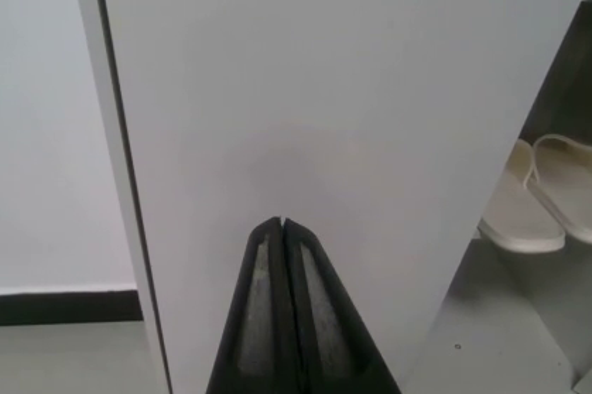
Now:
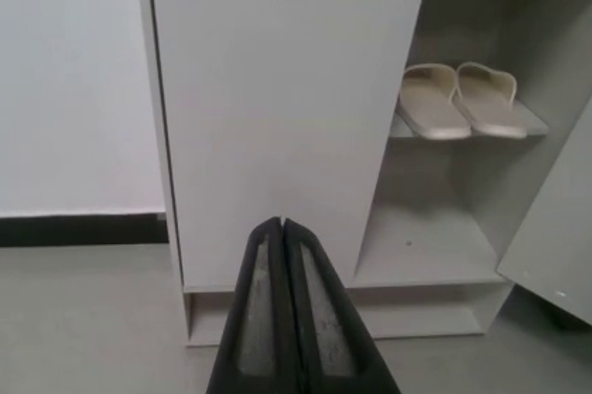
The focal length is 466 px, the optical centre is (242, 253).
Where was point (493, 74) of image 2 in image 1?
[581, 149]
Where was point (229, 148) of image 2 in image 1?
[230, 284]
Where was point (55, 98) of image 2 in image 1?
[12, 165]
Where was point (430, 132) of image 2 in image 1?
[510, 241]
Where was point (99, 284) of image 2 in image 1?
[74, 379]
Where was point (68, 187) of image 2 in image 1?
[35, 263]
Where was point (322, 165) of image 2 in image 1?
[361, 298]
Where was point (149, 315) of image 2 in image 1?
out of view
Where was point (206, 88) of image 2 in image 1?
[196, 214]
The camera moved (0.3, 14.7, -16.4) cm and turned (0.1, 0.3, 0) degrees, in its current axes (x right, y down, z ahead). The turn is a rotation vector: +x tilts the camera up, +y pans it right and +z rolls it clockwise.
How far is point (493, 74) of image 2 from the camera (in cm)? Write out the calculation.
Same point in image 1: (581, 149)
Lens distortion: small
Corrected for the turn = (581, 149) rotated by (-0.1, -0.3, 0) degrees = (577, 150)
Shift in x = 577 - 493 = 84 px
Pixels from centre = 577 - 242 = 335 px
Depth = (focal length * move right - pixels from centre * move ahead) / shift = (466 * 0.3 - 335 * (-16.4)) / 84 = (139.8 - (-5494)) / 84 = 5633.8 / 84 = 67.1 cm
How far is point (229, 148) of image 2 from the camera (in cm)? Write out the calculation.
Same point in image 1: (230, 284)
Lens distortion: small
Corrected for the turn = (230, 284) rotated by (-0.1, -0.3, 0) degrees = (228, 285)
Shift in y = 285 - 148 = 137 px
Pixels from centre = 285 - 253 = 32 px
Depth = (focal length * move down - pixels from centre * move ahead) / shift = (466 * 14.7 - 32 * (-16.4)) / 137 = (6850.2 - (-524.8)) / 137 = 7375 / 137 = 53.8 cm
